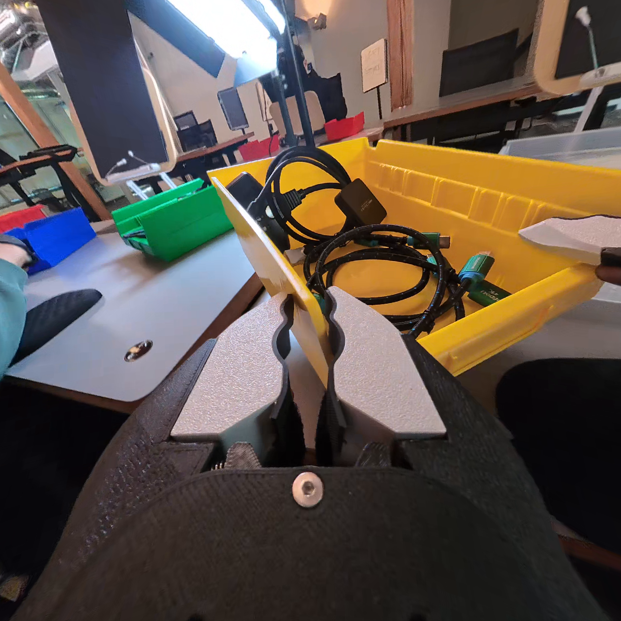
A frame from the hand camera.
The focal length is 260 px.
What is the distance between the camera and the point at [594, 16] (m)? I'd estimate 0.379 m.
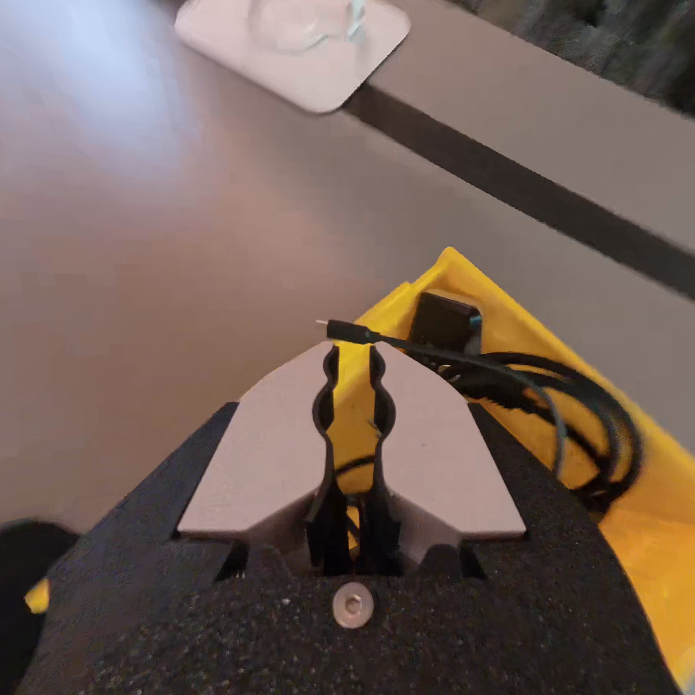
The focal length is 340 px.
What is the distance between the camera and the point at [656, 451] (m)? I'd estimate 0.166 m.
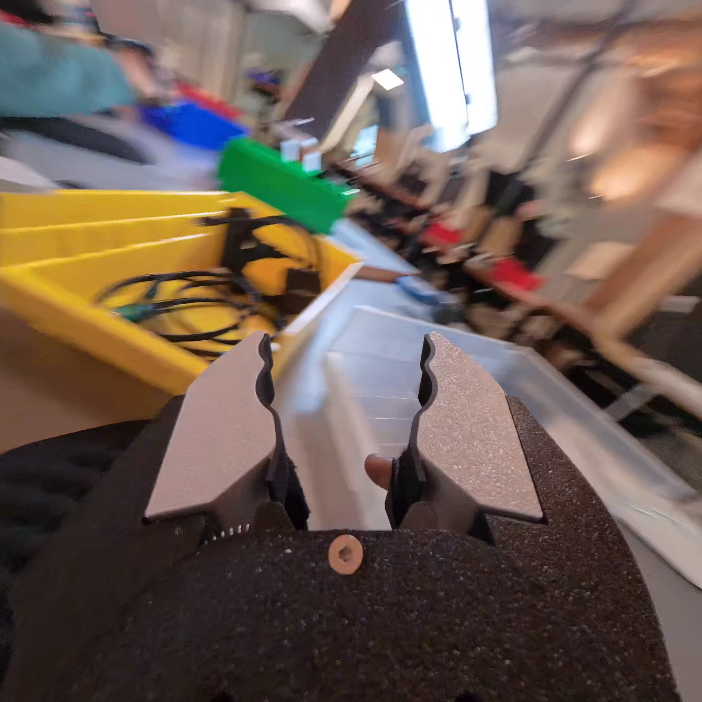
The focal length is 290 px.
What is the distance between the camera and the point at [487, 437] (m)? I'd estimate 0.077 m.
